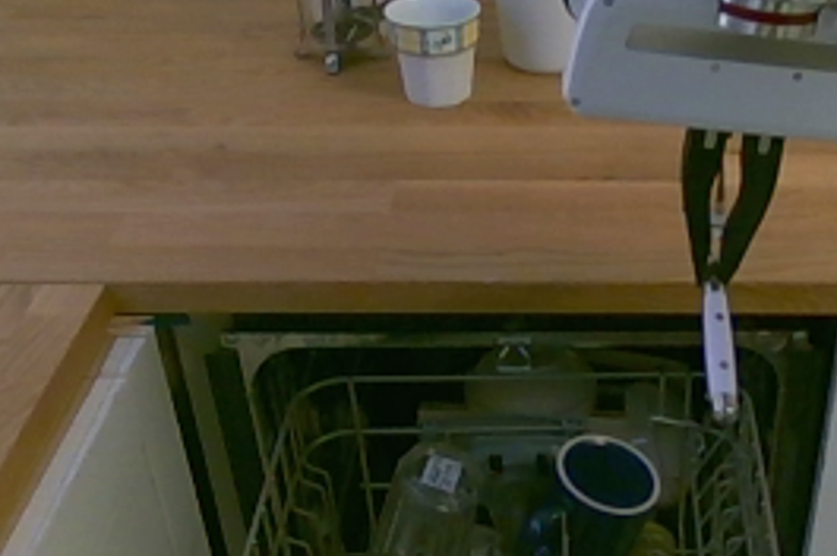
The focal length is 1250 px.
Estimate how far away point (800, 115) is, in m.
0.68
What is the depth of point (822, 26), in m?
0.66
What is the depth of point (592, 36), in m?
0.66
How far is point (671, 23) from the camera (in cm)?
65.7
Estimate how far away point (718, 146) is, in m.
0.70
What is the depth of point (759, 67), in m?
0.67
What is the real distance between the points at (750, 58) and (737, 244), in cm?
11.1
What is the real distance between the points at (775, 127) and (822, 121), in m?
0.03
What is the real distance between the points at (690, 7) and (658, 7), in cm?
1.6
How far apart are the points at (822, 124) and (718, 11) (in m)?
0.09
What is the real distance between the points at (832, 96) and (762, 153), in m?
0.05
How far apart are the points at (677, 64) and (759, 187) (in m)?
0.09
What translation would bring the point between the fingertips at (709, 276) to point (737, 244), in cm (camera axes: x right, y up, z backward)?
1.4, 1.6, 2.3
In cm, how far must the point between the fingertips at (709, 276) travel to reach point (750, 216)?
4.9
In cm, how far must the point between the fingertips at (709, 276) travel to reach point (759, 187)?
6.7
